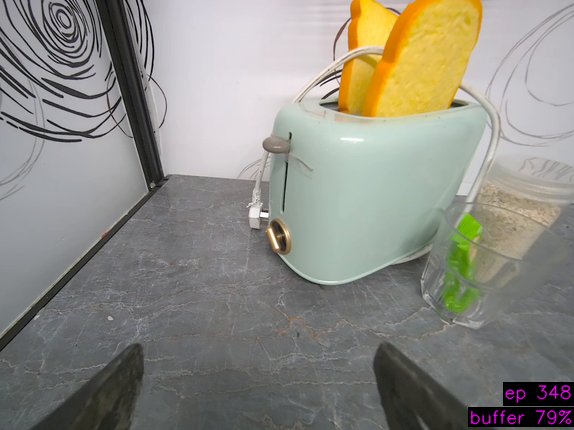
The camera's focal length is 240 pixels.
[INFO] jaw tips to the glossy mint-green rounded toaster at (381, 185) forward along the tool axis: 13 cm.
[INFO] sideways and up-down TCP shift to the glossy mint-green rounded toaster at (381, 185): 11 cm right and 2 cm up.
